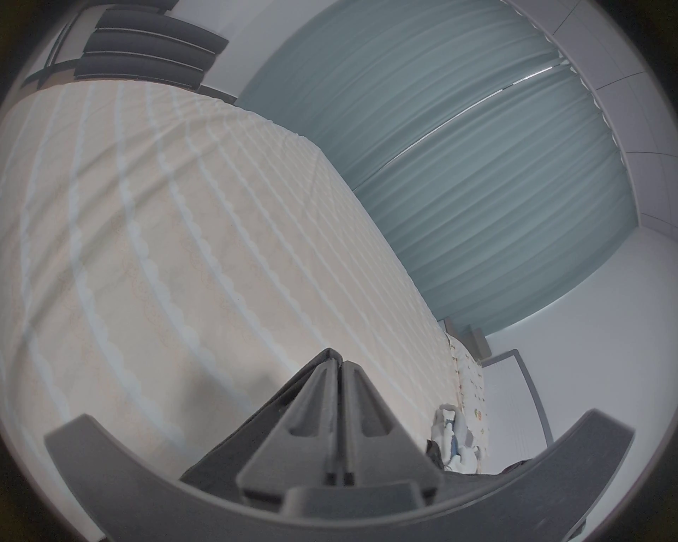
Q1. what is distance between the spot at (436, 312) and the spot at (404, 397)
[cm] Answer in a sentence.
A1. That's roughly 126.9 cm.

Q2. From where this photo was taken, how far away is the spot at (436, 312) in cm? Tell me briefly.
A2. 145.8 cm.

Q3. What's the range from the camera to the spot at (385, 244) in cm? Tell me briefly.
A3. Looks like 101.3 cm.

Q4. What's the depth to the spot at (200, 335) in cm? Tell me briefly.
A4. Around 16.0 cm.

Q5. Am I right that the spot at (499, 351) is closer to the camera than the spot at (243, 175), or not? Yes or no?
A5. No.

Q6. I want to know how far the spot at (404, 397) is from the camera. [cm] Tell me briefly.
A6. Around 39.2 cm.

